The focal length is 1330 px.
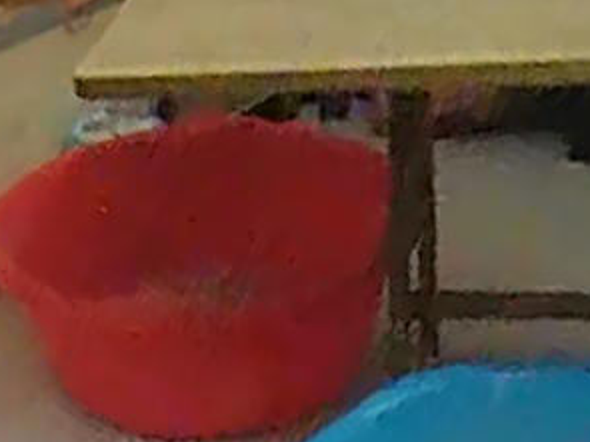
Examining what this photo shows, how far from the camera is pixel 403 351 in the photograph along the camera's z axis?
1.361m

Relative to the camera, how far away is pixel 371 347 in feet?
4.559

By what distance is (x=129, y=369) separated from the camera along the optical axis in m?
1.415

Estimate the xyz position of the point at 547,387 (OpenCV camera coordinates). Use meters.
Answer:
(0.212, 0.140, 1.140)

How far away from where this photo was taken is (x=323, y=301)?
138.4 centimetres

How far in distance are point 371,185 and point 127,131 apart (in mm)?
406

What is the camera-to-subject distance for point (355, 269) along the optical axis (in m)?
1.338

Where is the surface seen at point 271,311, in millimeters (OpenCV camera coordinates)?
(-26, 97, 1433)

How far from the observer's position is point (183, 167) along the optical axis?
1.469 metres

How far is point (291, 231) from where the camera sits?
4.693ft

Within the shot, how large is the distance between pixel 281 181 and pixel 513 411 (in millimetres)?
361

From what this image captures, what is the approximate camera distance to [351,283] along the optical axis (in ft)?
4.437

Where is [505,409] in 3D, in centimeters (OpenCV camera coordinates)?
(18.3, 16.4, 117.7)

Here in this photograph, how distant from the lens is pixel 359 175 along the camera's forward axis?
125.4 centimetres
